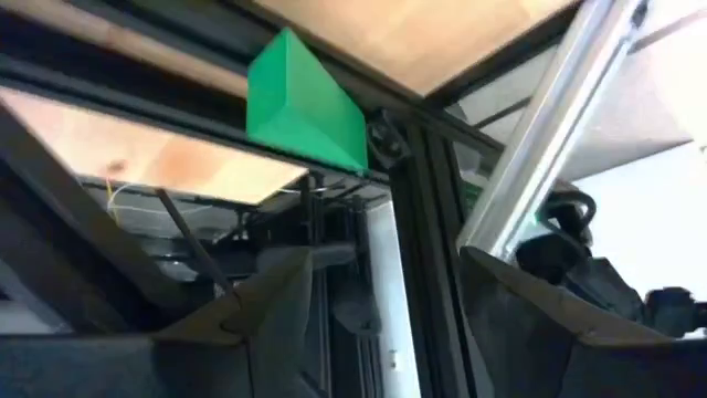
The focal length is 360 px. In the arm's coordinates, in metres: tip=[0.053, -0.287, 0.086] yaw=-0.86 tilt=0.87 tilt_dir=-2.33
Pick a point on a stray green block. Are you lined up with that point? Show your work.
Stray green block: pixel (304, 102)
Where the gripper would land if lowered straight down: (350, 2)
Gap right in the image ≈ -0.022 m
Gap up in the image ≈ -0.001 m
Image right, in the arm's axes = (cos(yaw), sin(yaw)) = (cos(-0.86), sin(-0.86)) = (0.652, -0.758)
Image up, in the arm's axes = (-sin(yaw), cos(yaw)) = (0.758, 0.652)
Move = gap right × image right + gap up × image up = -0.022 × (0.652, -0.758) + (-0.001) × (0.758, 0.652) = (-0.015, 0.016) m
Goal = tip + move = (0.053, -0.287) + (-0.015, 0.016) = (0.038, -0.271) m
Distance to move = √((-0.015)² + 0.016²) = 0.022 m
Lined up (within 0.02 m)? 0.022 ≥ 0.02, so no
